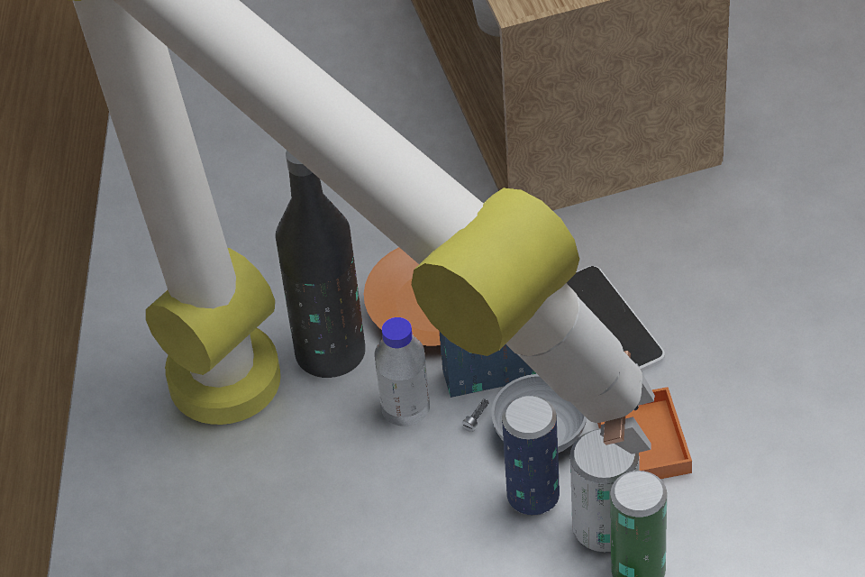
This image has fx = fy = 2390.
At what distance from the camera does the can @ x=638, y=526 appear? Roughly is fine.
Around 2.2 metres.
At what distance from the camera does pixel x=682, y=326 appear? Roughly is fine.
Around 2.5 metres.
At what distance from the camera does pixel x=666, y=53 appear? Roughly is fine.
Around 2.5 metres.
